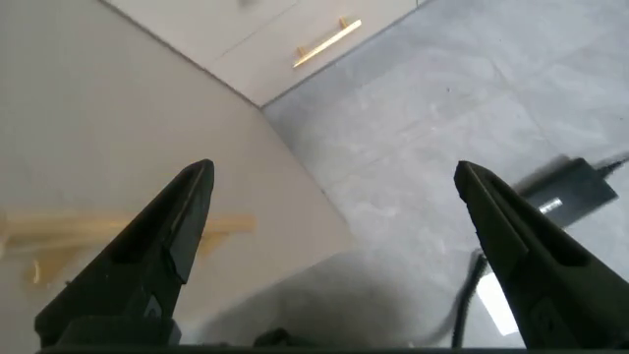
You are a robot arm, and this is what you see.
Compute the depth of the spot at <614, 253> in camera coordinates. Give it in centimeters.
Roughly 59.0 cm.
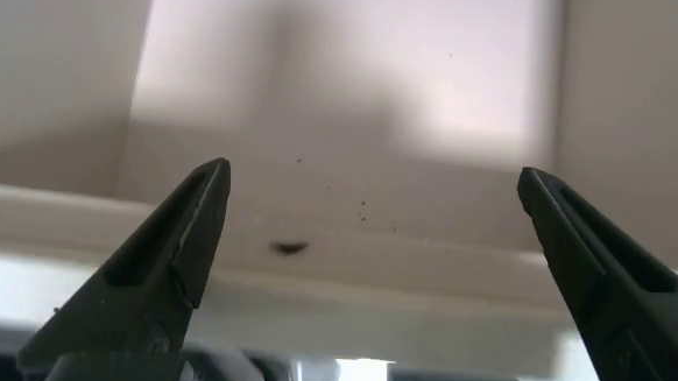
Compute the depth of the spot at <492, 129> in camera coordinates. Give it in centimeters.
Roughly 27.8 cm.
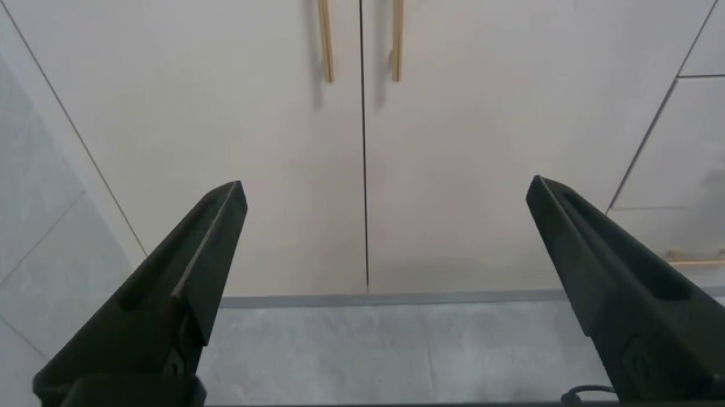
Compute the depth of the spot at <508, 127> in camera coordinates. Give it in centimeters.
Roughly 54.6 cm.
